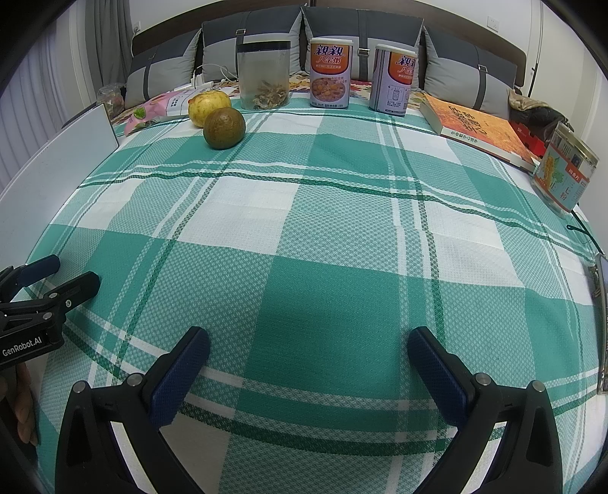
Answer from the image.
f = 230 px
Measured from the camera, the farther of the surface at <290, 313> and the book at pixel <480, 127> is the book at pixel <480, 127>.
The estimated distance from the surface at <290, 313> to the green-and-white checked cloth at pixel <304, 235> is 54 millimeters.
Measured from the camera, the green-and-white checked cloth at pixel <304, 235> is 150 millimeters away.
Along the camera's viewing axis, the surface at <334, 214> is 162 millimeters out.
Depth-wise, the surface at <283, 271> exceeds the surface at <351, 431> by 50 millimeters.
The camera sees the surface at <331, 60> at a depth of 243 millimeters.
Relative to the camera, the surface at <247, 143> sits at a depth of 233 millimeters.
